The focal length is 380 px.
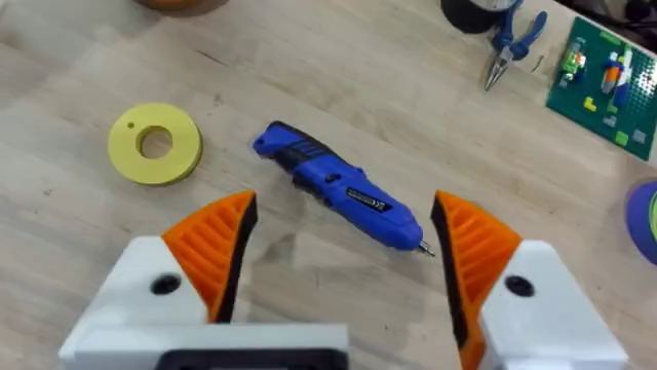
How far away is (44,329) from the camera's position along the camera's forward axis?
35.3 cm

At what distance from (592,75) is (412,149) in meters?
0.292

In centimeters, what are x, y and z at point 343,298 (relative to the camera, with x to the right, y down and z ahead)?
(1.1, 12.9, 40.5)

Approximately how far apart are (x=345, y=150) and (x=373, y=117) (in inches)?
2.18

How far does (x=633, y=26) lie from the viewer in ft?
5.386

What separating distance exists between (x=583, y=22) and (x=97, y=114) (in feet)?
2.128

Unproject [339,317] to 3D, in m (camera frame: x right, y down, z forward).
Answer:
(0.007, 0.147, 0.401)

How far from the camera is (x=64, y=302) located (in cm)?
36.0

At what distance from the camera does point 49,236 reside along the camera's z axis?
1.210 ft

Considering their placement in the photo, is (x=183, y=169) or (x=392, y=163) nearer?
(x=183, y=169)

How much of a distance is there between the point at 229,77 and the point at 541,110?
0.404 m

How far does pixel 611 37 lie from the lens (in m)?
0.540

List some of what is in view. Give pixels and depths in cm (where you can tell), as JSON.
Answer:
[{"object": "green board", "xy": [606, 76], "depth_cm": 51.7}, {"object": "blue screwdriver", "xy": [339, 190]}, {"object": "flat yellow ring disc", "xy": [154, 144]}]

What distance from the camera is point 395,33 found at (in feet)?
1.595

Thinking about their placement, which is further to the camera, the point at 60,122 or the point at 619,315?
the point at 619,315

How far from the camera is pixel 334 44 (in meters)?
0.468

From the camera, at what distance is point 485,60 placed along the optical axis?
50.2 centimetres
